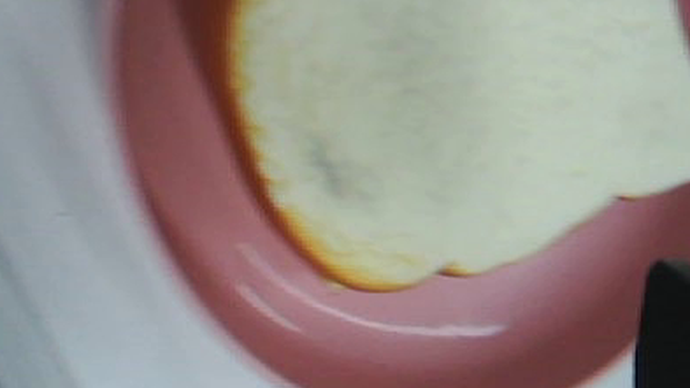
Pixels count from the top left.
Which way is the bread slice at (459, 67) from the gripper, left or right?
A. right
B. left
A
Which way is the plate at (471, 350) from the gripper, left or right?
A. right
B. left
A
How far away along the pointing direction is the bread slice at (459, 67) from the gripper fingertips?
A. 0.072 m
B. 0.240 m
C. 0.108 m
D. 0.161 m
C
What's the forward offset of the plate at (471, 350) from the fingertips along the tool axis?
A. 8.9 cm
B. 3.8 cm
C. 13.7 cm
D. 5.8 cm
C
